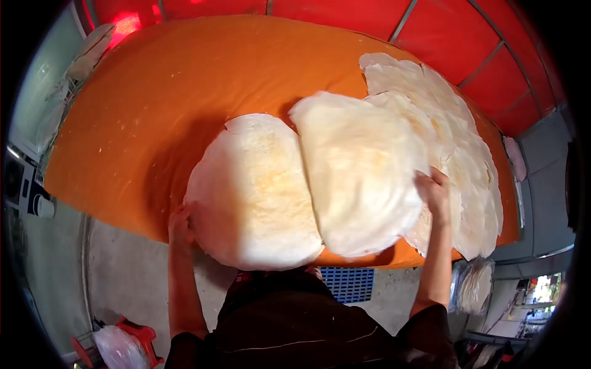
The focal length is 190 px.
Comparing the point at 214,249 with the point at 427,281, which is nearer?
the point at 427,281

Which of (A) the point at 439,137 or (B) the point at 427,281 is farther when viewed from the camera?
(A) the point at 439,137

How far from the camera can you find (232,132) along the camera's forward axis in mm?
421

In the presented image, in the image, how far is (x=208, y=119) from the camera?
0.492 m

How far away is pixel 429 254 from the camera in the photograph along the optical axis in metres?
0.308

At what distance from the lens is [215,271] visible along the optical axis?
3.438ft

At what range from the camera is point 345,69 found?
0.675 m

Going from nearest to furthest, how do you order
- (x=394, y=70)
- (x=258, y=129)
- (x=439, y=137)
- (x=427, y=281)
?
(x=427, y=281) → (x=258, y=129) → (x=439, y=137) → (x=394, y=70)

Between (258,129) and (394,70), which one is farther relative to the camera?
(394,70)

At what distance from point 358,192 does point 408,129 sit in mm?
195

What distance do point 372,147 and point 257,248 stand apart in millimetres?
346

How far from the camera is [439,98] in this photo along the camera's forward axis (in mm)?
770

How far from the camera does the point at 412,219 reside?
1.152 ft

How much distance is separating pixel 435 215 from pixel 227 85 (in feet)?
2.286

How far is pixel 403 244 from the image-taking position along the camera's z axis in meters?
0.480

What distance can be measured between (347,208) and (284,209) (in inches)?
5.52

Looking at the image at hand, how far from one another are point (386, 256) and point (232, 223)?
437 millimetres

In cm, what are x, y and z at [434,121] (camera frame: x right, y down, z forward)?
(67.3, -30.4, 66.8)

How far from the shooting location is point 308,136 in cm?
42.7

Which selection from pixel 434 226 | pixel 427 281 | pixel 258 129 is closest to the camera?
pixel 427 281

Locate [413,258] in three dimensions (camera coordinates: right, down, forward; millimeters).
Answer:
(413, 247, 514)

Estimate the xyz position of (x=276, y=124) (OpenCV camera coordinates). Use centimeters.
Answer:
(-3.8, -15.0, 44.8)

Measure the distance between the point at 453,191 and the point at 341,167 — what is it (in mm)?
610
